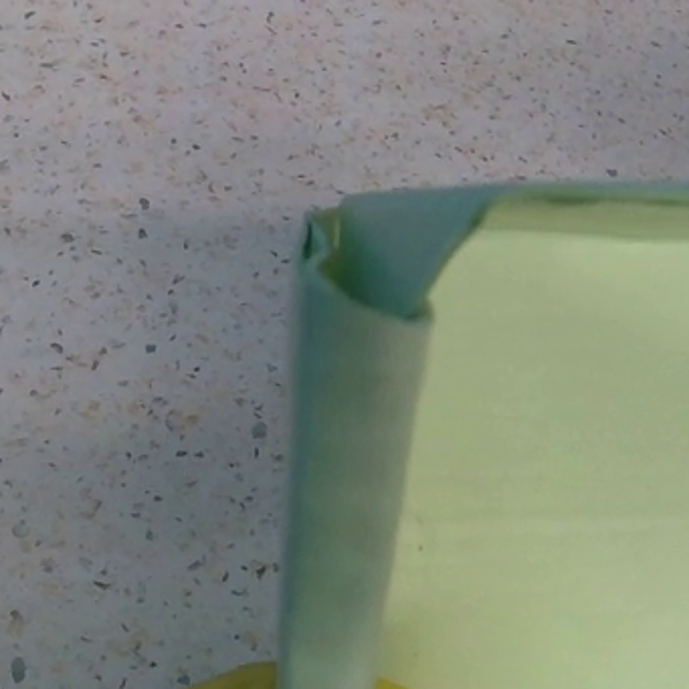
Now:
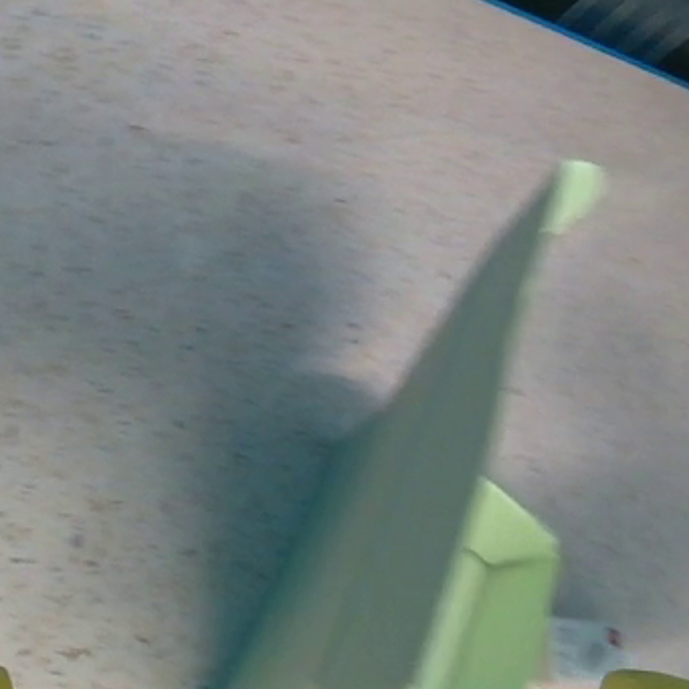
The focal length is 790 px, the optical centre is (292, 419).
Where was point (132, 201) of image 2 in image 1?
[305, 67]
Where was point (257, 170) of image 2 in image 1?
[457, 22]
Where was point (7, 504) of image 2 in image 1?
[169, 389]
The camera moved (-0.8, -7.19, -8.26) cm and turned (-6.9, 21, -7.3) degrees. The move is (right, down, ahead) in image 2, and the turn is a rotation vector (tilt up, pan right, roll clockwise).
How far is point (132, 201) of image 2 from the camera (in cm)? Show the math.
Match in image 1: (305, 67)
Lens distortion: small
Corrected for the turn = (305, 67) rotated by (6.9, -21, 7.3) degrees = (54, -93)
Disparity in y = -93 - 201 = -294 px
Pixels from centre = -93 - 419 = -512 px
Depth = (focal length * move down - pixels from centre * move ahead) / disparity = (790 * (-7.19) - (-512) * (-8.26)) / (-294) = (-5680.1 - 4229.12) / (-294) = -9909.22 / (-294) = 33.7 cm
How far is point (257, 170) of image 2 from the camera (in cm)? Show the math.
Match in image 1: (457, 22)
Lens distortion: small
Corrected for the turn = (457, 22) rotated by (6.9, -21, 7.3) degrees = (224, -89)
Disparity in y = -89 - 170 = -259 px
Pixels from centre = -89 - 419 = -508 px
Depth = (focal length * move down - pixels from centre * move ahead) / disparity = (790 * (-7.19) - (-508) * (-8.26)) / (-259) = (-5680.1 - 4196.08) / (-259) = -9876.18 / (-259) = 38.1 cm
